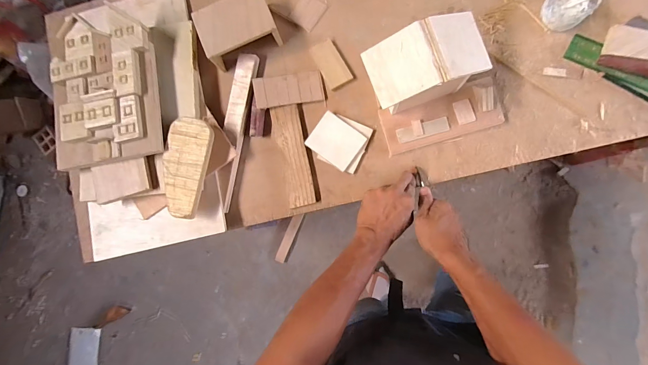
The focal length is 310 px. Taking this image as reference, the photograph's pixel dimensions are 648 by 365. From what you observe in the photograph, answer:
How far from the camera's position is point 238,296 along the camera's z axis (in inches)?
53.13

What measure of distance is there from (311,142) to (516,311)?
0.388m

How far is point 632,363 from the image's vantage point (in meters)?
1.110

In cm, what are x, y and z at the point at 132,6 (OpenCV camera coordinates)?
(-36.9, -33.8, 59.7)

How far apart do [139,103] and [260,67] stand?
220mm

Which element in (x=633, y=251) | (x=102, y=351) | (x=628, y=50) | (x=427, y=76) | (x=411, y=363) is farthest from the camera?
(x=102, y=351)

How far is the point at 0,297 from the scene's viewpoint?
1386 mm

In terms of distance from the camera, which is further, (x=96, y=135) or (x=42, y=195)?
(x=42, y=195)

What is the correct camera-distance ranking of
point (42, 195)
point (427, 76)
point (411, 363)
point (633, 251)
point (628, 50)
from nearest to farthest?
point (411, 363)
point (427, 76)
point (628, 50)
point (633, 251)
point (42, 195)

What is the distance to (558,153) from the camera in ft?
1.720

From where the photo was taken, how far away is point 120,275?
1.395 metres

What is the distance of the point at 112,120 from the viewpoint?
0.518 metres

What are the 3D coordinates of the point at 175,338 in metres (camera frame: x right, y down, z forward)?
(-0.652, 0.683, 1.361)

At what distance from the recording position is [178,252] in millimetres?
1407

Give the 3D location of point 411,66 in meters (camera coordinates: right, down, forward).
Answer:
(0.119, -0.158, 0.423)

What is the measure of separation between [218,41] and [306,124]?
0.203 m

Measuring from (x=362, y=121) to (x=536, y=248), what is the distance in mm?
1094

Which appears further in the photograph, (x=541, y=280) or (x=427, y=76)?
(x=541, y=280)

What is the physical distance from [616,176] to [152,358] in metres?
2.006

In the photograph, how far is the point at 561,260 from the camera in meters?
1.204

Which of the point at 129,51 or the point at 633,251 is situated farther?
the point at 633,251

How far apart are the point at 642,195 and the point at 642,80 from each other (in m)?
0.951

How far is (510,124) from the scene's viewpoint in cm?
53.4
